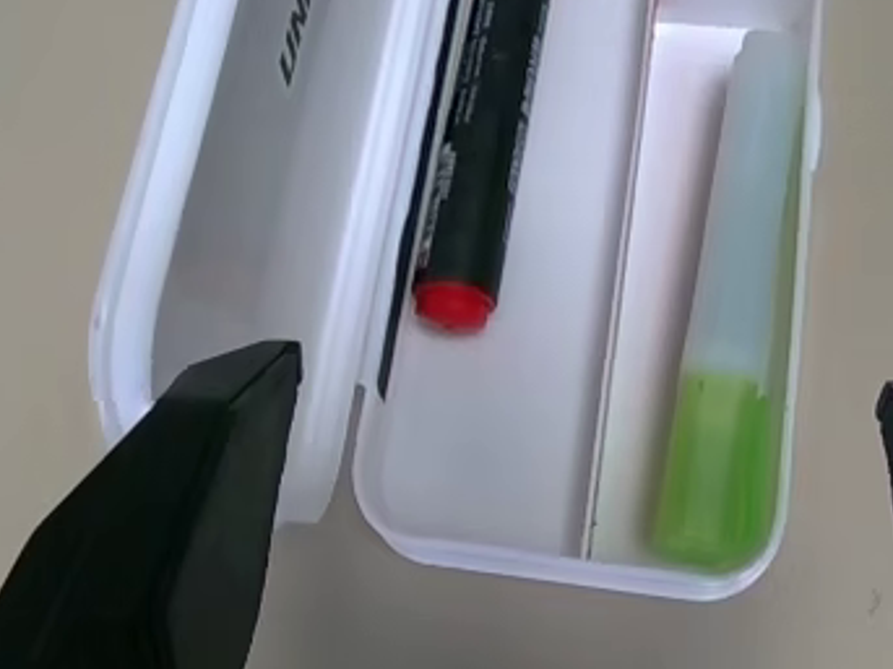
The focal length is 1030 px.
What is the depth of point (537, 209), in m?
0.234
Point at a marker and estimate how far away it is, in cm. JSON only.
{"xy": [488, 71], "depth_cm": 23.2}
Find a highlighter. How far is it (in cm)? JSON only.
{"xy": [732, 305], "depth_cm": 20.3}
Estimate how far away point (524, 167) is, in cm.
23.7
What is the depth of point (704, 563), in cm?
19.9
